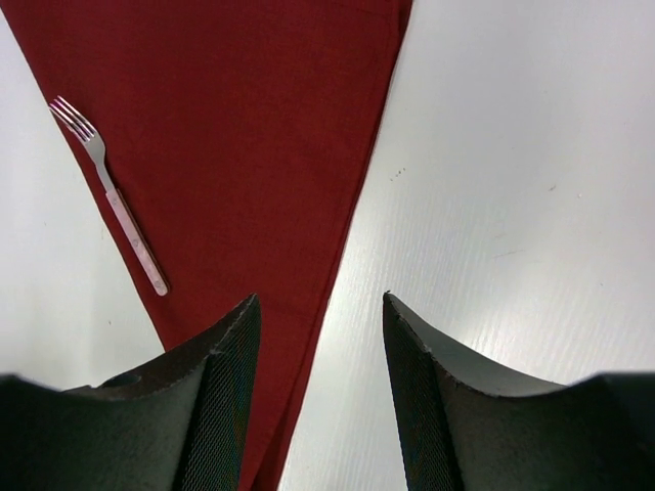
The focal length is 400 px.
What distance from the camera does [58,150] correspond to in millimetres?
416

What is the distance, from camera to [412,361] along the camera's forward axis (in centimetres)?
9.9

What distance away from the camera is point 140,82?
365mm

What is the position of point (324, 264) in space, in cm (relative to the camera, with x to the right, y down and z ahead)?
(-0.1, 1.5, 33.1)

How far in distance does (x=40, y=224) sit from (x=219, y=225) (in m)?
0.239

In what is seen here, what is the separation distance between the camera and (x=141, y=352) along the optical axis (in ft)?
1.367

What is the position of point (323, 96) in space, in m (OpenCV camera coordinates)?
(-0.001, -0.116, 0.309)

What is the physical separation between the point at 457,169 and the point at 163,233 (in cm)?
27.1

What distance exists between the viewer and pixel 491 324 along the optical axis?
29.3 cm

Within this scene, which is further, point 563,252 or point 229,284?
point 229,284

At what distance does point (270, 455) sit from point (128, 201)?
28.2 cm

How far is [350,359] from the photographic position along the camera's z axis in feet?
1.103

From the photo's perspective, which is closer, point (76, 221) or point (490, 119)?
point (490, 119)

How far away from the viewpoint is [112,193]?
1.273 feet

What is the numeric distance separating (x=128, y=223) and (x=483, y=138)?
0.325 m

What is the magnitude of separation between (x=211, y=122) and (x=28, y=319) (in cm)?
34.8

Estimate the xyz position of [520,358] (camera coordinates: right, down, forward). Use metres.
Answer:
(0.142, 0.082, 0.289)

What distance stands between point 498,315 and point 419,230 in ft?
0.277

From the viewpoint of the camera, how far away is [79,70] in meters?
0.387

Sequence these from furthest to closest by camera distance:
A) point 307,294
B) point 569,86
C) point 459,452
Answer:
point 307,294 > point 569,86 > point 459,452

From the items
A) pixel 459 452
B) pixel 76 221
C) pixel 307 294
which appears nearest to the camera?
pixel 459 452

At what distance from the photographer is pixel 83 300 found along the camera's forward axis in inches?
17.19

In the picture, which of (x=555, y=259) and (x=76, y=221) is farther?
(x=76, y=221)
